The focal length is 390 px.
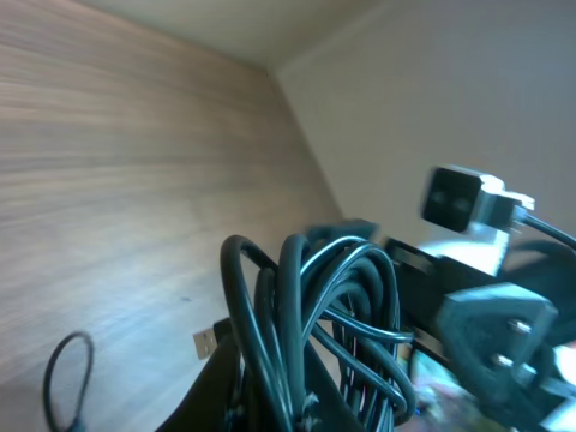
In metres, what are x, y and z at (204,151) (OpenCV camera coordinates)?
(-0.127, -0.097, 0.585)

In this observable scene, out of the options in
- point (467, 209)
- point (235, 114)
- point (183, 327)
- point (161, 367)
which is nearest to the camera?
point (467, 209)

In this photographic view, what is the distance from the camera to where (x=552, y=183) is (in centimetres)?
83.1

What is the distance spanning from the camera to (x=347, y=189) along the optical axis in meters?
1.00

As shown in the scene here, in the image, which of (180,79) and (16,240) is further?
(180,79)

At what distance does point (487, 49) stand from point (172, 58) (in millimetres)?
647

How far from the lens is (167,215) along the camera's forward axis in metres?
0.46

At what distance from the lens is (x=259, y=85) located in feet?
2.92

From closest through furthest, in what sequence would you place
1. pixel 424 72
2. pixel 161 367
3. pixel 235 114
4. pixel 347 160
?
pixel 161 367 < pixel 235 114 < pixel 424 72 < pixel 347 160

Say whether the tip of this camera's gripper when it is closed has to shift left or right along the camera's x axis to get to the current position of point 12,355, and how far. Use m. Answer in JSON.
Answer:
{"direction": "left", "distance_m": 0.189}

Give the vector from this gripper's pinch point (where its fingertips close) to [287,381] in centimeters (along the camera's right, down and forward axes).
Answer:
(0.6, -0.4, -2.3)

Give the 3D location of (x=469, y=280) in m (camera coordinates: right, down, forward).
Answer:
(0.113, 0.040, 0.248)

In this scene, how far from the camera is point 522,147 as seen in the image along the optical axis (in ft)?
2.75

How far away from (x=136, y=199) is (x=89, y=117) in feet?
0.34

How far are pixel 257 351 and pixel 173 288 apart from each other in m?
0.37

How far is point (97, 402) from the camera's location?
0.30m

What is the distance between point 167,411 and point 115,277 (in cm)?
13.2

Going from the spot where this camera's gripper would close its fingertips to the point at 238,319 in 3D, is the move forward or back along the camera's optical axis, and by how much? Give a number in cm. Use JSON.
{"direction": "back", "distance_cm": 1.8}

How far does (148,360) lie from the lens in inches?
13.98

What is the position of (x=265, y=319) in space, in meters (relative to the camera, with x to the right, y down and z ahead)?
(-0.005, 0.022, 0.081)

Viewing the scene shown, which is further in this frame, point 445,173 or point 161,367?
point 161,367

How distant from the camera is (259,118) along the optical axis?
0.81 m

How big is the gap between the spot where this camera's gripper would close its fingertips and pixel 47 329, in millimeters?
270

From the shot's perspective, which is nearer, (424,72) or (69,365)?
(69,365)

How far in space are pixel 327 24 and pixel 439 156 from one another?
15.57 inches

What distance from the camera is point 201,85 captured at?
65.8 cm

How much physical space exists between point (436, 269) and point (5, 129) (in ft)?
1.21
